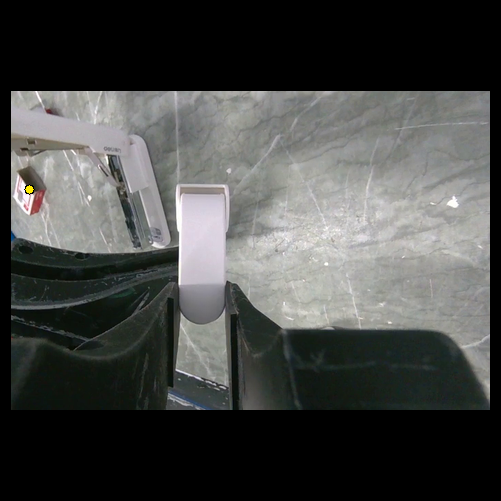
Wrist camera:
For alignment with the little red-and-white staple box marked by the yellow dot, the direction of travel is left.
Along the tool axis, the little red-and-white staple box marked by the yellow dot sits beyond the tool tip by 22.9 cm.
